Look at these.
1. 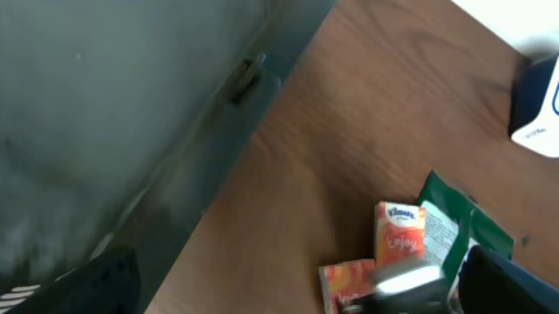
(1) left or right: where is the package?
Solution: right
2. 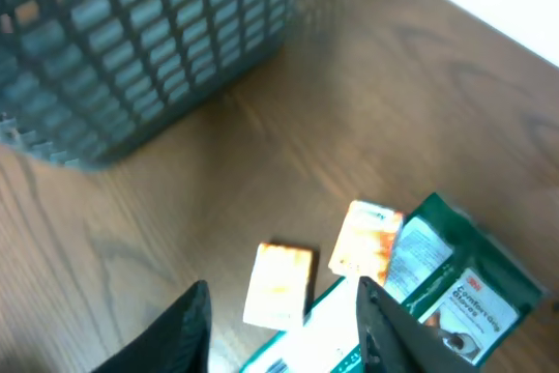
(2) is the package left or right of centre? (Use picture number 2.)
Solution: right
